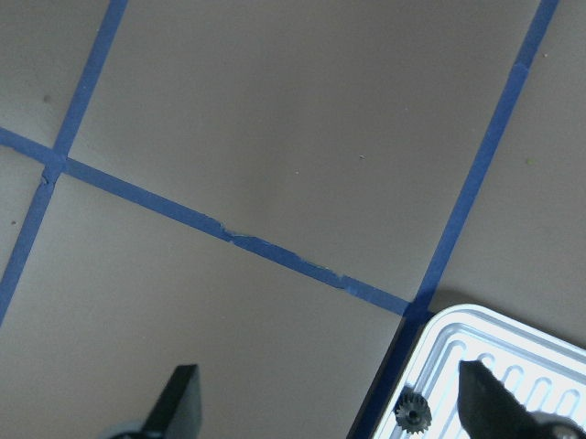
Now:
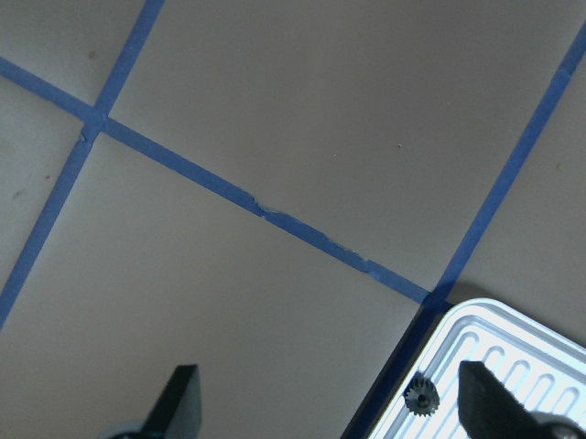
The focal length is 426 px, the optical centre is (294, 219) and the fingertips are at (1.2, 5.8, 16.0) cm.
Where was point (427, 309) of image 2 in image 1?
[409, 320]
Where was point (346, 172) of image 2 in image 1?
[310, 189]
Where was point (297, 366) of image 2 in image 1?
[283, 389]
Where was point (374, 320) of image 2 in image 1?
[355, 336]
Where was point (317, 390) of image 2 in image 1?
[306, 414]
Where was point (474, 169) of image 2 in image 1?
[441, 173]
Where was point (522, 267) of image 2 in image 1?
[503, 268]
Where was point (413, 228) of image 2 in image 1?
[385, 238]
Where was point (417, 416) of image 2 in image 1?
[410, 434]
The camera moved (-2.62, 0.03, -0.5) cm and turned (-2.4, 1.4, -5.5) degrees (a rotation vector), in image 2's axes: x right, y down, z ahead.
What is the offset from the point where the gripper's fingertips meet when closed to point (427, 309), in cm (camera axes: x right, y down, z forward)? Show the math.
In image 1: (409, 320)
Lens distortion: small
Corrected for the turn = (409, 320) rotated by (2.4, -1.4, 5.5) degrees = (388, 311)
Disparity in x = 388 - 427 = -39 px
Pixels from centre = 388 - 294 = 94 px
Depth = (focal length * move right - pixels from centre * move ahead) / disparity = (426 * (-2.62) - 94 * (-0.5)) / (-39) = (-1116.12 - (-47)) / (-39) = -1069.12 / (-39) = 27.4 cm
Right of the camera = (x - centre x) * depth / focal length = (427 - 294) * 27.4 / 426 = 8.6 cm
Down from the camera = (y - centre y) * depth / focal length = (309 - 219) * 27.4 / 426 = 5.8 cm
From the fingertips = (right, down, depth) - fingertips = (8.6, 5.8, 27.4) - (1.2, 5.8, 16.0) = (7.4, 0.0, 11.4) cm
Is that point where the fingertips would close? no
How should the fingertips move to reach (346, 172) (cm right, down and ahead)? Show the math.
In image 1: (310, 189)
Lens distortion: small
Corrected for the turn = (310, 189) rotated by (2.4, -1.4, 5.5) degrees = (303, 172)
Disparity in x = 303 - 346 = -43 px
Pixels from centre = 303 - 294 = 9 px
Depth = (focal length * move right - pixels from centre * move ahead) / disparity = (426 * (-2.62) - 9 * (-0.5)) / (-43) = (-1116.12 - (-4.5)) / (-43) = -1111.62 / (-43) = 25.9 cm
Right of the camera = (x - centre x) * depth / focal length = (346 - 294) * 25.9 / 426 = 3.2 cm
Down from the camera = (y - centre y) * depth / focal length = (172 - 219) * 25.9 / 426 = -2.9 cm
From the fingertips = (right, down, depth) - fingertips = (3.2, -2.9, 25.9) - (1.2, 5.8, 16.0) = (2.0, -8.7, 9.9) cm
Is that point where the fingertips would close? no
